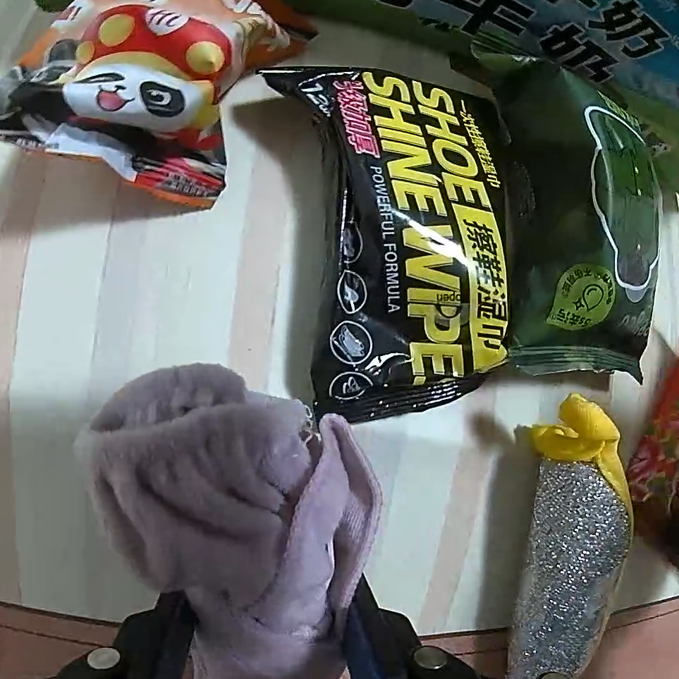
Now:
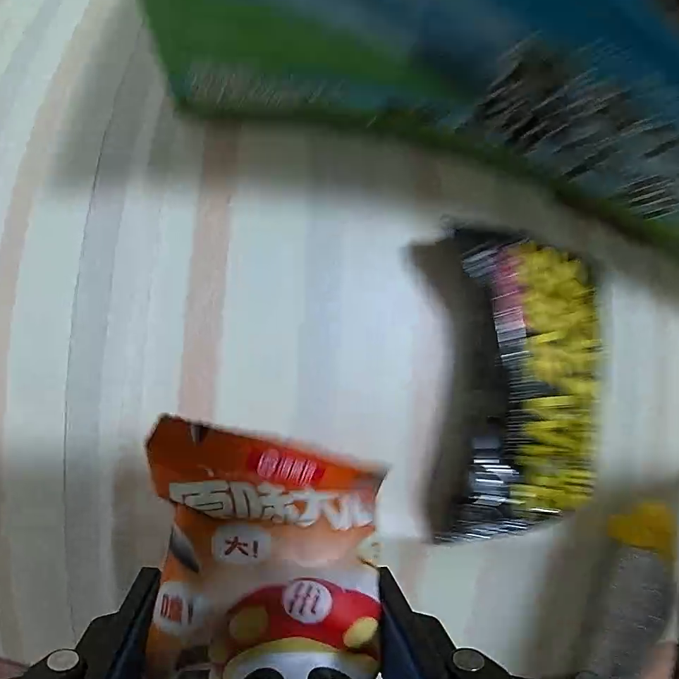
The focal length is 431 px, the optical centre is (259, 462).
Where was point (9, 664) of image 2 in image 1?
out of view
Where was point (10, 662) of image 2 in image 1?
out of view
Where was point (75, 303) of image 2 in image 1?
out of view
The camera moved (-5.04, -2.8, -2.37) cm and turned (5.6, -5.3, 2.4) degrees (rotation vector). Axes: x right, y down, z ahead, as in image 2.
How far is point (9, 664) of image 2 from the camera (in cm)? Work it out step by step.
Match in image 1: out of view, so can't triangulate
Estimated depth ≈ 16.9 cm
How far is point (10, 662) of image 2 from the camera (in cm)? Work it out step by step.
Match in image 1: out of view, so can't triangulate
Estimated depth ≈ 16.9 cm
